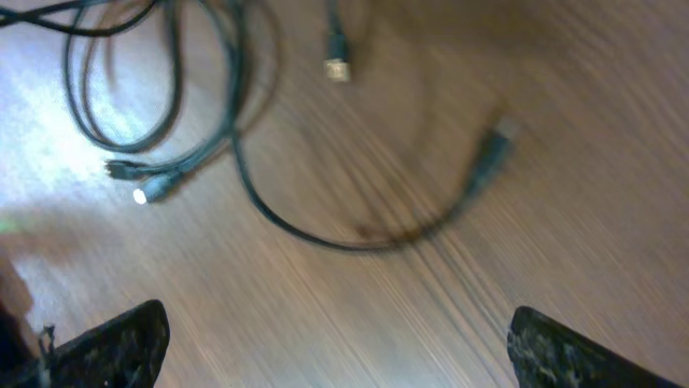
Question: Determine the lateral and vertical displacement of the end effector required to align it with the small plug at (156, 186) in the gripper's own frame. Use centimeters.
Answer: left: 15.0 cm, down: 4.0 cm

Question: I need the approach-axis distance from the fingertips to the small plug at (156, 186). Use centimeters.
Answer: 18.4 cm

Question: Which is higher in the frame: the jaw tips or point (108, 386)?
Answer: the jaw tips

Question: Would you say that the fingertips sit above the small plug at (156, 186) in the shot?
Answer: no

